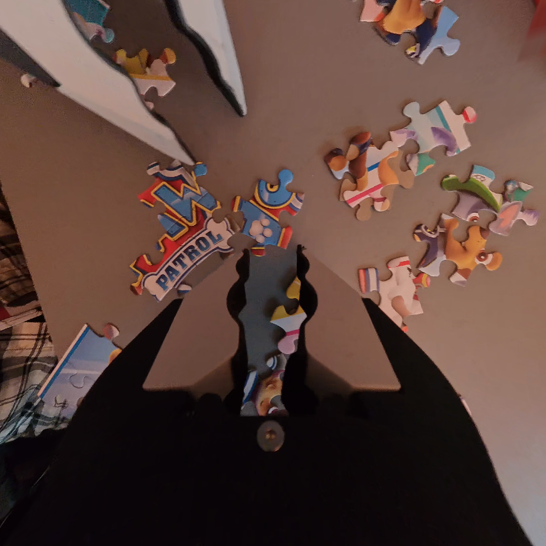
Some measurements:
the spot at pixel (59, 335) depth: 171 mm
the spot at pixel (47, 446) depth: 382 mm
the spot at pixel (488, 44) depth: 146 mm
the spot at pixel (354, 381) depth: 64 mm
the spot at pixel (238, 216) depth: 160 mm
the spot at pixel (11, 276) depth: 238 mm
